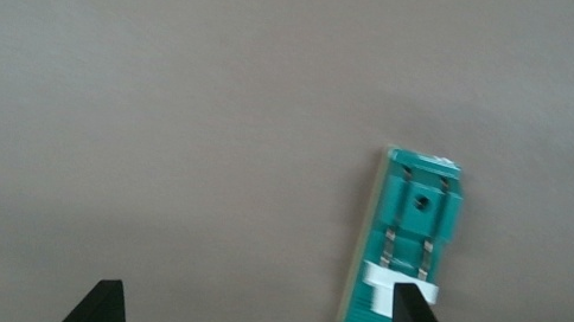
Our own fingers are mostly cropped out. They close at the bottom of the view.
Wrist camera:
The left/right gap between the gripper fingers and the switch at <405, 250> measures 8 centimetres right.
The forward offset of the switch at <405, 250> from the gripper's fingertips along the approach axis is 10 centimetres.
